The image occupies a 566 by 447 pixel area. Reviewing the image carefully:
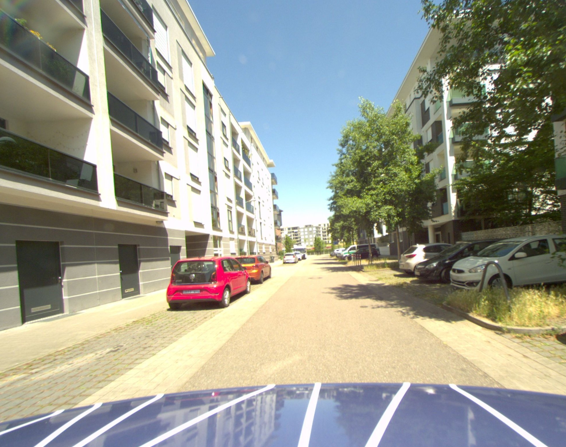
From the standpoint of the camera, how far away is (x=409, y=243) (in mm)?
28471

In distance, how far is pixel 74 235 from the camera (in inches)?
359

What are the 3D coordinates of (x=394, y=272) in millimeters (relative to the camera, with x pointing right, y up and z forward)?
(6846, -2984, 15046)

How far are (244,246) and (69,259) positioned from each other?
20.1 meters

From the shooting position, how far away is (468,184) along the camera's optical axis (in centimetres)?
1582

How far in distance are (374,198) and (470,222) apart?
7.95 metres

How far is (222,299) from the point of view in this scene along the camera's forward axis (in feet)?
24.3

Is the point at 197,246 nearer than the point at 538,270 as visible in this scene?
No

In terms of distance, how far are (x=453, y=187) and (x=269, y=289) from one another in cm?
1426

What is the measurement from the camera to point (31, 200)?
7.67 meters

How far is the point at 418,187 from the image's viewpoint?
49.0ft

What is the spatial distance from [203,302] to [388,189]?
1284 cm

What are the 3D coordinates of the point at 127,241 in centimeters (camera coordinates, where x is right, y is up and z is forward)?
(-600, -79, 1128)

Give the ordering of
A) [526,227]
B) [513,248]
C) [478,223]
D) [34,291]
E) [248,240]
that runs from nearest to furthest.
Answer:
1. [513,248]
2. [34,291]
3. [526,227]
4. [478,223]
5. [248,240]

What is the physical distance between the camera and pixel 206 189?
1955 cm

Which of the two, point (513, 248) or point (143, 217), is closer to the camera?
point (513, 248)

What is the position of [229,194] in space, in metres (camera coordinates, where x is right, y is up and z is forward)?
(-4.52, 2.46, 24.77)

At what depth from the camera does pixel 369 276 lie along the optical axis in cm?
1452

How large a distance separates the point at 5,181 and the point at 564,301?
1249 centimetres

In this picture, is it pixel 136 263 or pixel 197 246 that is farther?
pixel 197 246

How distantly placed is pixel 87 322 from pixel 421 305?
30.3 feet

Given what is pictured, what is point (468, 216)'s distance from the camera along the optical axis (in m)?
17.4

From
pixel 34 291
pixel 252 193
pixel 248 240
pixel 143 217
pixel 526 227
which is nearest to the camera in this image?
pixel 34 291
